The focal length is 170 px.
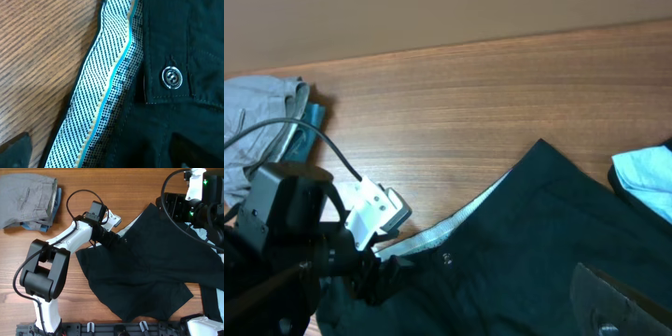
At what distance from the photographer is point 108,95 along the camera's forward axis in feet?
0.341

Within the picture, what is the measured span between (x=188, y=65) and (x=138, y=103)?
43 mm

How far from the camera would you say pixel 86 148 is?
0.335 ft

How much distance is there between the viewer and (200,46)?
125mm

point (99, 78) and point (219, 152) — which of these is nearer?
point (99, 78)

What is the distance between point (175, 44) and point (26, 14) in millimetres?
94

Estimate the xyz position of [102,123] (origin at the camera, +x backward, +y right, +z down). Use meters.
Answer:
(-0.104, -0.006, 0.024)

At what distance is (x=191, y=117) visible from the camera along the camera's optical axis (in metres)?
0.123

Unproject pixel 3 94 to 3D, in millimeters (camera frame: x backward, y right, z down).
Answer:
(-92, -60, 6)

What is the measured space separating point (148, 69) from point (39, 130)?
75 millimetres

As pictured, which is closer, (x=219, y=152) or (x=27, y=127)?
(x=27, y=127)

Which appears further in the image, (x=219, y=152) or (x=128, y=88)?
(x=219, y=152)

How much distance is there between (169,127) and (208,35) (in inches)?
2.87

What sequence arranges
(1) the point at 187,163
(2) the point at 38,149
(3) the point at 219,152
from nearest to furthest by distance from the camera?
(1) the point at 187,163 < (2) the point at 38,149 < (3) the point at 219,152

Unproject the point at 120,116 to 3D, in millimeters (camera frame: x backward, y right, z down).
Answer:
(-108, 5, 20)

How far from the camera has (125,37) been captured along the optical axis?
0.104m

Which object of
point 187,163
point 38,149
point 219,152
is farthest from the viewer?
point 219,152

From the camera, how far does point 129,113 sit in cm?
10.9

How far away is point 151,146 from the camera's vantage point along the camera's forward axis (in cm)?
11.2

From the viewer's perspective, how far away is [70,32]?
10.1cm

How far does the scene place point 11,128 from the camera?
95 mm

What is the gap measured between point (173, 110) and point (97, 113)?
0.052m

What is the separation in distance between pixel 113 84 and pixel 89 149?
0.041 meters
